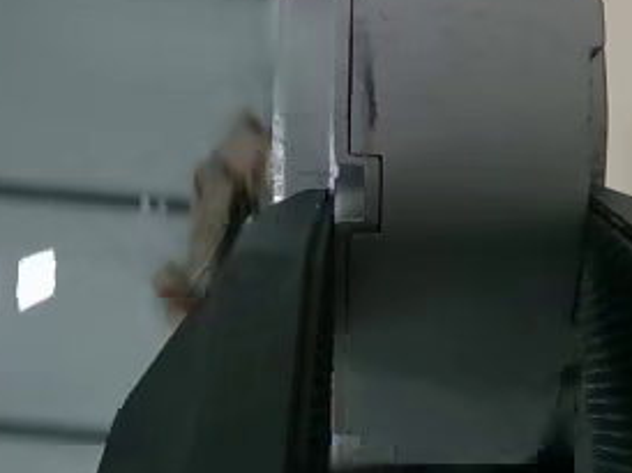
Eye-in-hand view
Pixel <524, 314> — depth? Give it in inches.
approximately 3.7in
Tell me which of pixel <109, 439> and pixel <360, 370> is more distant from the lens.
pixel <360, 370>
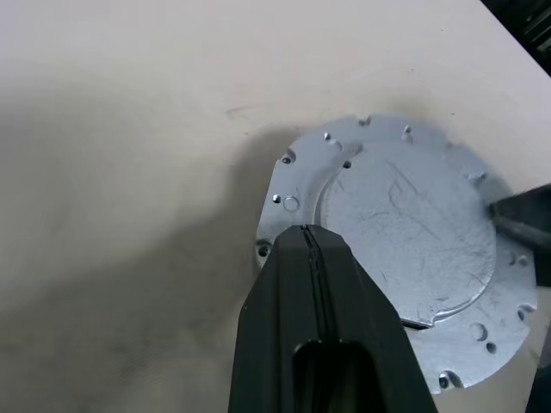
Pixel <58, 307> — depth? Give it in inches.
approximately 3.7in
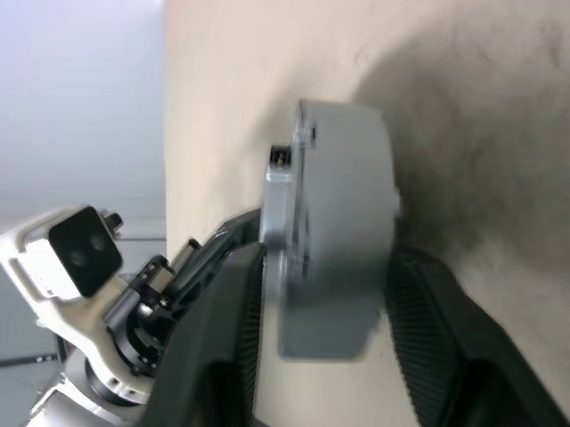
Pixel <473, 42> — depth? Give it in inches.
approximately 3.6in
